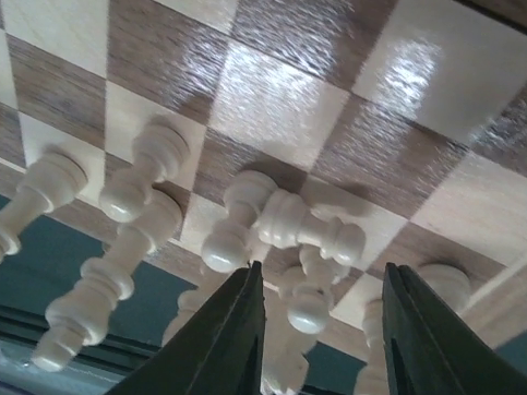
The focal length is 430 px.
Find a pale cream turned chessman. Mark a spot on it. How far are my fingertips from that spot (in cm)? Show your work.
Where the fingertips would meet: at (323, 287), depth: about 9.6 cm
Pale cream turned chessman: at (76, 316), depth: about 10.8 cm
Ahead = object depth - fingertip depth = 10.8 - 9.6 = 1.2 cm
Right of the fingertips: about -6.2 cm
Down from the fingertips: about 1.2 cm
Straight-line distance = sqrt(ahead^2 + right^2 + down^2) = sqrt(1.2^2 + (-6.2)^2 + 1.2^2) = 6.4 cm
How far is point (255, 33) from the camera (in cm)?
9.5
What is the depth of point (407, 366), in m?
0.08
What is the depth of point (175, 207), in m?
0.14
